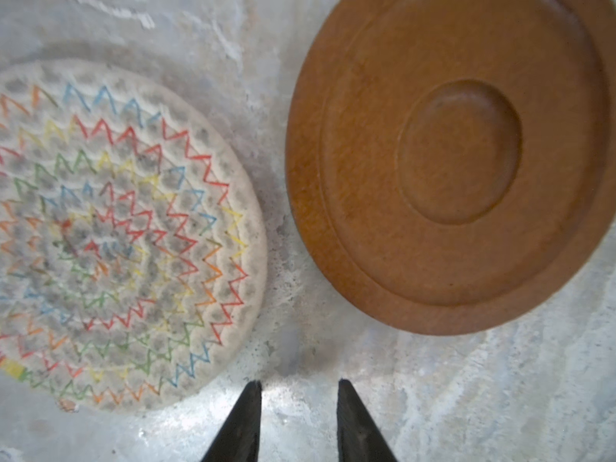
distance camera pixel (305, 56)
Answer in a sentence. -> In this image, the depth of pixel (305, 56) is roughly 0.087 metres.
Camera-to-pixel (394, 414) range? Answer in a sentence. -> Relative to the camera, pixel (394, 414) sits at a depth of 0.104 metres.
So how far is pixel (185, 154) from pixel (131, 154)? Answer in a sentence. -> The Euclidean distance from pixel (185, 154) to pixel (131, 154) measures 0.016 metres.
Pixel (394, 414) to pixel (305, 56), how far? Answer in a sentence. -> The estimated distance from pixel (305, 56) to pixel (394, 414) is 0.128 metres.
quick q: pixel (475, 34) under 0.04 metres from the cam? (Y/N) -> N
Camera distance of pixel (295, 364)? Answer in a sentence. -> Relative to the camera, pixel (295, 364) sits at a depth of 0.097 metres.
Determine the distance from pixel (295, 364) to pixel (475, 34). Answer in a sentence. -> A string stretched from pixel (295, 364) to pixel (475, 34) would measure 0.119 metres.
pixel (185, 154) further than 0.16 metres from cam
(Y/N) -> N
